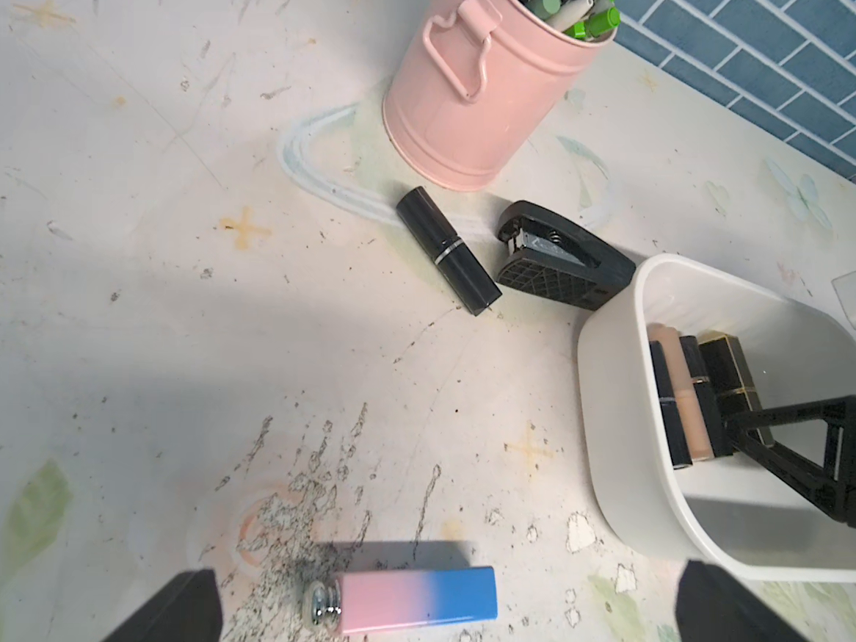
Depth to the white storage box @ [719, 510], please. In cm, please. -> Roughly 32.1cm
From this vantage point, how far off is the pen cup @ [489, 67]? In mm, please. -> Roughly 249mm
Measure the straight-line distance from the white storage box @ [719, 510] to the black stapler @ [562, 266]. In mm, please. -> Roughly 183mm
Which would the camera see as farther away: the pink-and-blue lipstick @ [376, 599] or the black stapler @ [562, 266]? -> The black stapler
